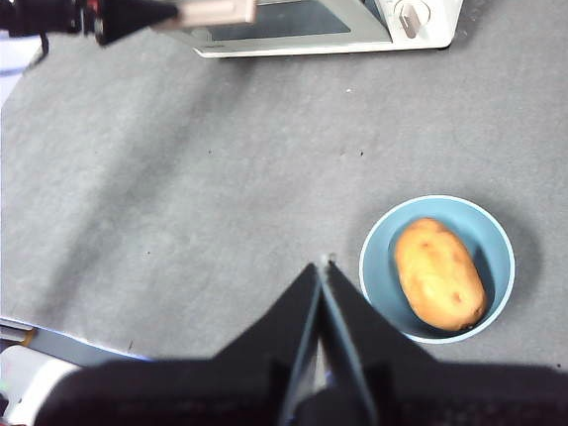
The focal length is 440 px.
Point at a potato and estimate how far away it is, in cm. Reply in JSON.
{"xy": [440, 281], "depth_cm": 34.5}
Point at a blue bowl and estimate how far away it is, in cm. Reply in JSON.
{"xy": [485, 238], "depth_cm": 37.5}
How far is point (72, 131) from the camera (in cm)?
73.5
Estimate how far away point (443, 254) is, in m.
0.355
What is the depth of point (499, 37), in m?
0.498
